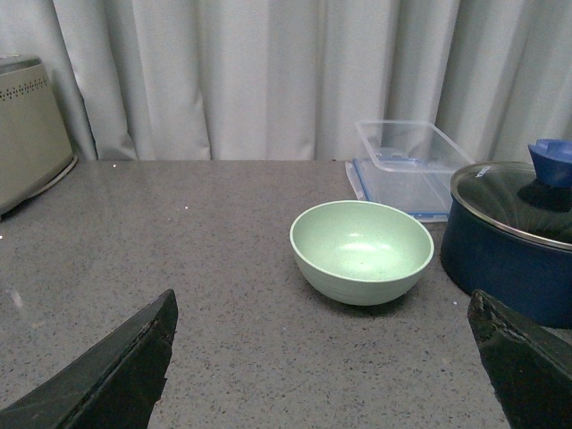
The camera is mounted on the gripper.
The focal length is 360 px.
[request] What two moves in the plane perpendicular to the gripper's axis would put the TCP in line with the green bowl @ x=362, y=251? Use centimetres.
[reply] You'd move 7.7 cm right and 16.3 cm down.
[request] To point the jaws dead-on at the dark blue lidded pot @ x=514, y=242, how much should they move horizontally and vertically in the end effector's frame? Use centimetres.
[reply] You'd move 18.5 cm right and 9.8 cm down.
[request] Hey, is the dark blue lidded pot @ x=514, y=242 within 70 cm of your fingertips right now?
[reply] Yes.
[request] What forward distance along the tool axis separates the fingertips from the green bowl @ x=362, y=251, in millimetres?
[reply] About 254 mm along the axis.
